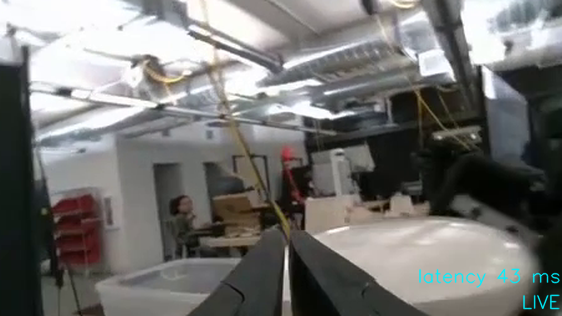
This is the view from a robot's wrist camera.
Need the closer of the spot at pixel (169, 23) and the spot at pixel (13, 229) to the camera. The spot at pixel (13, 229) sits closer.
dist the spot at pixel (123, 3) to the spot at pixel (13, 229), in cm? approx 211.2 cm
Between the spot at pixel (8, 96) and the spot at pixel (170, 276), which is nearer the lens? The spot at pixel (8, 96).
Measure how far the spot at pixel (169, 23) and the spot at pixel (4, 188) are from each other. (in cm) Estimated: 233.4 cm.
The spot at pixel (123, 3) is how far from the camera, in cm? Estimated at 260.6 cm.
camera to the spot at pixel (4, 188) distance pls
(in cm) Its depth is about 89.4 cm.
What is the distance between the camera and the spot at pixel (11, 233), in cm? 89.4 cm or so.
